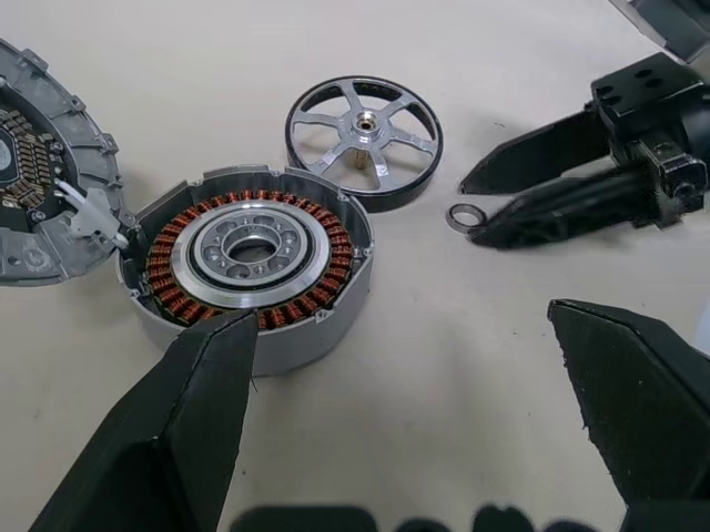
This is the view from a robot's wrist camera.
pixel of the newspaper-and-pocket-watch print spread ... newspaper-and-pocket-watch print spread not found
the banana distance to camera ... not found
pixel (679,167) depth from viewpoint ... 0.153 m
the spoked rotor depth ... 0.207 m
